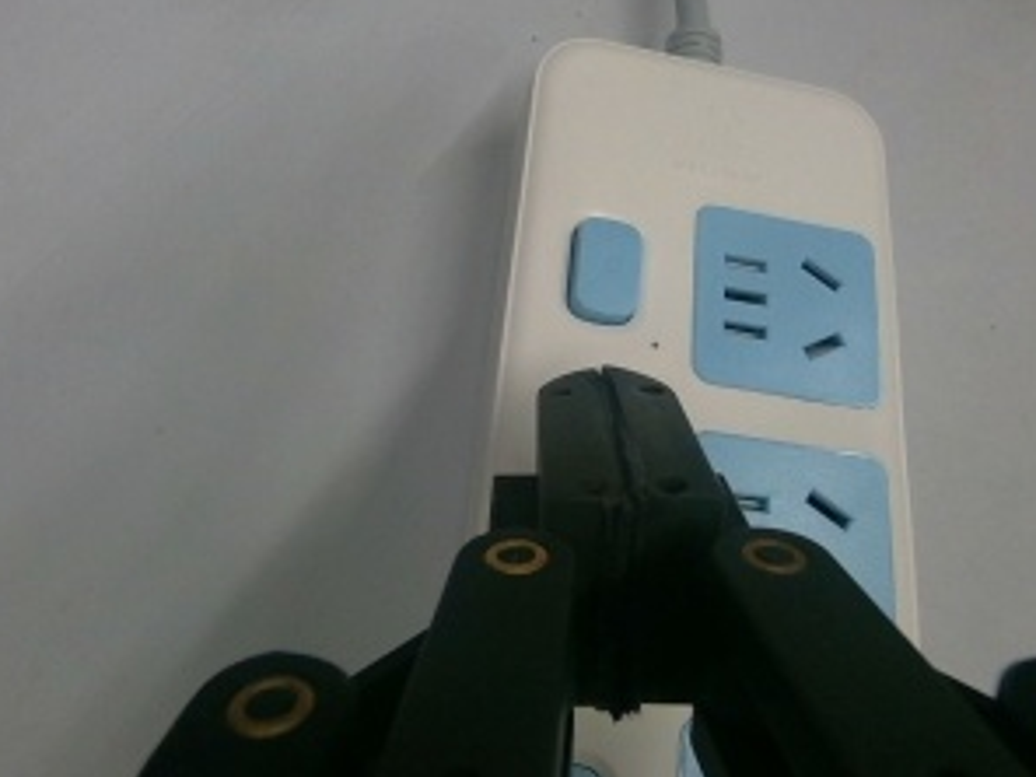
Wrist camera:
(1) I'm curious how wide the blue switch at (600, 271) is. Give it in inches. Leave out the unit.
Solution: 0.5
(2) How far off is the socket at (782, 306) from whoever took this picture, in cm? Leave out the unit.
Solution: 13.0
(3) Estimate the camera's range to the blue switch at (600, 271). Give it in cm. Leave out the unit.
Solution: 12.5
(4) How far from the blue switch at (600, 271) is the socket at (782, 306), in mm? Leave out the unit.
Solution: 32
